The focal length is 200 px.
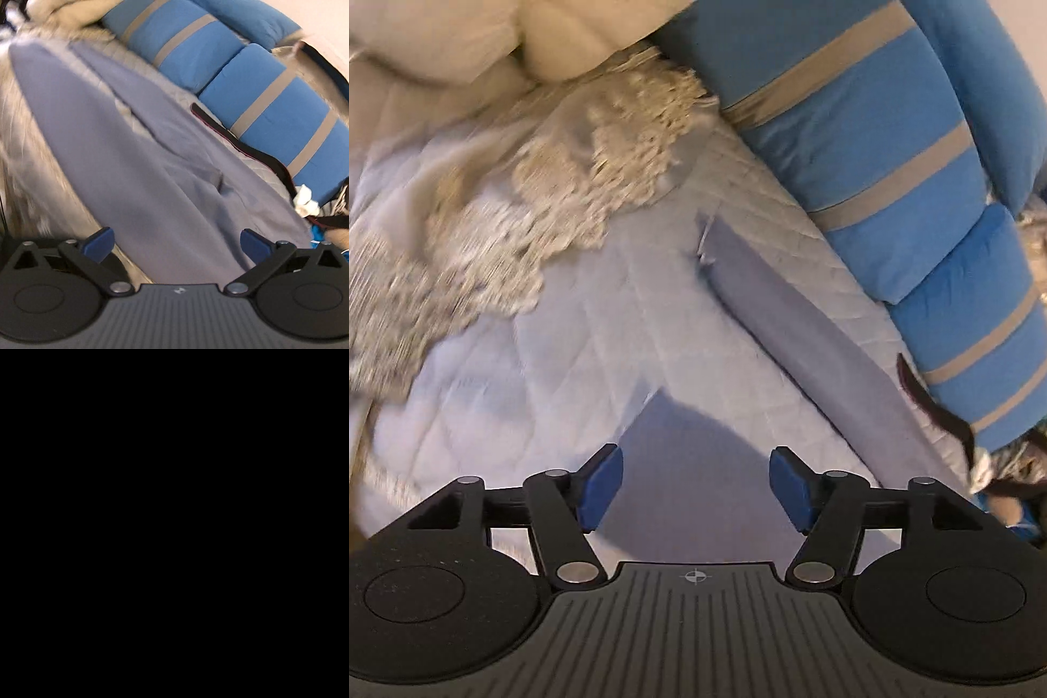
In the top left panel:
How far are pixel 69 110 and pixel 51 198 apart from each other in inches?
5.54

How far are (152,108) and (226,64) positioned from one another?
0.401m

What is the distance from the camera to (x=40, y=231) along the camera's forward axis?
8.52 inches

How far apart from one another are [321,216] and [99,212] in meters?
0.613

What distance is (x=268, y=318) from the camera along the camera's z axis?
0.127 ft

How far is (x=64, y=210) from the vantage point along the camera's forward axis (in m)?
0.219

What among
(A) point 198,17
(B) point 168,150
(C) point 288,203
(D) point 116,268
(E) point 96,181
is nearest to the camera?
(D) point 116,268

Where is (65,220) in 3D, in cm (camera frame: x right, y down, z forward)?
(-13.5, 5.5, 21.7)

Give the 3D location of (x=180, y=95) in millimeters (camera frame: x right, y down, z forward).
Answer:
(18, -249, 600)

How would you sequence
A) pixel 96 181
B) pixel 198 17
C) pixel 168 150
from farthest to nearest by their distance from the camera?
pixel 198 17 > pixel 168 150 > pixel 96 181

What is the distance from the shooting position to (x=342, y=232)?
0.417m

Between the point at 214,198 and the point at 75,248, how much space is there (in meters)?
0.226

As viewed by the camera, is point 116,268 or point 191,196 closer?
point 116,268

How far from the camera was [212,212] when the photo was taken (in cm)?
27.2

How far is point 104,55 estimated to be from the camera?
51.9cm

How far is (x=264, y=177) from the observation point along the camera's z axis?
51.4 cm

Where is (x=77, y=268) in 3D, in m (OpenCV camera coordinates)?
(-0.038, 0.036, 0.066)

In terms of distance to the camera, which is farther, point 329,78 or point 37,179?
point 329,78

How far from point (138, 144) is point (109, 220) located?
0.117 m

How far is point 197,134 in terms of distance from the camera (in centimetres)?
46.8

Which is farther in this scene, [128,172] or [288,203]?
[288,203]

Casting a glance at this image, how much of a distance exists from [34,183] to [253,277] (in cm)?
27.0

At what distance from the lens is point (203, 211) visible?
0.274 m
